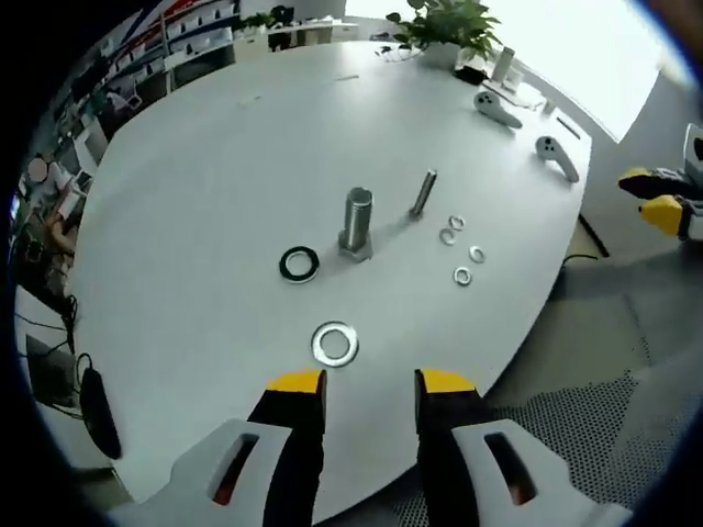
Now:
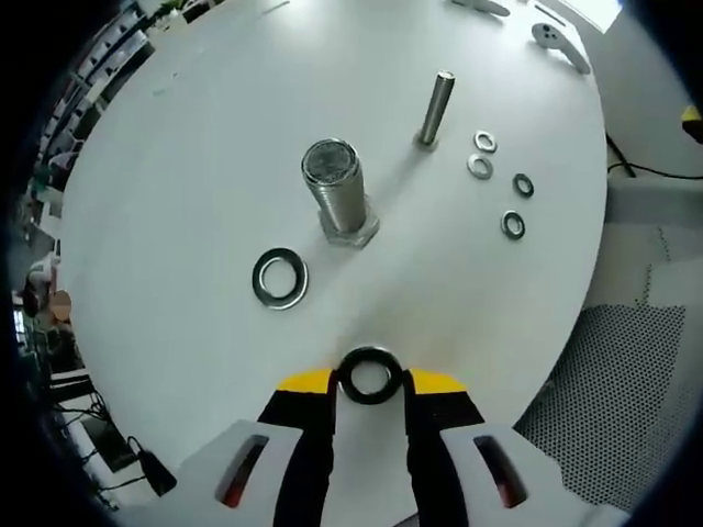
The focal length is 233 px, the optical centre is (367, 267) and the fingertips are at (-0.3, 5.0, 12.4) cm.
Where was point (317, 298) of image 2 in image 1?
[321, 284]
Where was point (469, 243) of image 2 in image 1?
[427, 280]
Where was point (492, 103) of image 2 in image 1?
[473, 198]
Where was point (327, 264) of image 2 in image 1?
[333, 265]
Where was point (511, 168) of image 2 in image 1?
[471, 243]
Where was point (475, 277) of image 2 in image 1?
[426, 302]
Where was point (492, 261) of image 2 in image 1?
[442, 297]
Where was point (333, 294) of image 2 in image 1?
[331, 285]
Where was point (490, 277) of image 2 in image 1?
[438, 305]
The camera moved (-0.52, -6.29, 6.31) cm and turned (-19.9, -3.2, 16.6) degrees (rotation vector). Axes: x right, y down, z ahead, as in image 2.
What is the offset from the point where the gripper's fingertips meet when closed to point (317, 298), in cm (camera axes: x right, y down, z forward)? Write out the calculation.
Match in image 1: (321, 284)
Lens distortion: small
Without the rotation = (321, 284) rotated by (19.9, 3.2, -16.6) degrees = (328, 214)
Parallax in y = 214 − 298 = -84 px
Pixels from centre = 214 − 267 = -53 px
Depth = (focal length × move down − pixels from centre × move ahead) ÷ parallax = (233 × (-6.29) − (-53) × 6.31) ÷ (-84) = (-1465.57 − (-334.43)) ÷ (-84) = -1131.14 ÷ (-84) = 13.5 cm
Right of the camera = (x − centre x) × depth ÷ focal length = (317 − 367) × 13.5 ÷ 233 = -2.9 cm
Down from the camera = (y − centre y) × depth ÷ focal length = (298 − 267) × 13.5 ÷ 233 = 1.8 cm
Offset = (right, down, depth) − fingertips = (-2.9, 1.8, 13.5) − (-0.3, 5.0, 12.4) = (-2.6, -3.2, 1.1) cm
Between the fingers? no
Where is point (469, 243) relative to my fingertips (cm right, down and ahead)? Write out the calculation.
Match in image 1: (427, 280)
Lens distortion: small
Without the rotation = (427, 280) rotated by (19.9, 3.2, -16.6) degrees = (434, 176)
Parallax in y = 176 − 243 = -67 px
Pixels from centre = 176 − 267 = -91 px
Depth = (focal length × move down − pixels from centre × move ahead) ÷ parallax = (233 × (-6.29) − (-91) × 6.31) ÷ (-67) = (-1465.57 − (-574.21)) ÷ (-67) = -891.36 ÷ (-67) = 13.3 cm
Right of the camera ≈ 6.3 cm
Down from the camera ≈ -1.5 cm
Offset = (right, down, depth) − fingertips = (6.3, -1.5, 13.3) − (-0.3, 5.0, 12.4) = (6.6, -6.5, 0.9) cm
Between the fingers? no
